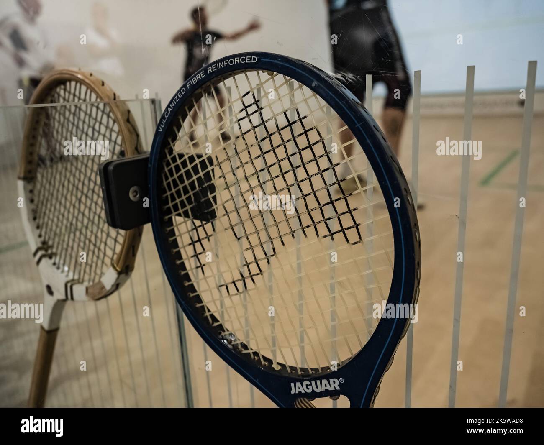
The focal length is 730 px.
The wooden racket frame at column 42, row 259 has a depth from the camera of 873 mm.
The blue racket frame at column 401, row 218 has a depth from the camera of 582 mm.
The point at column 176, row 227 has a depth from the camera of 749 mm.
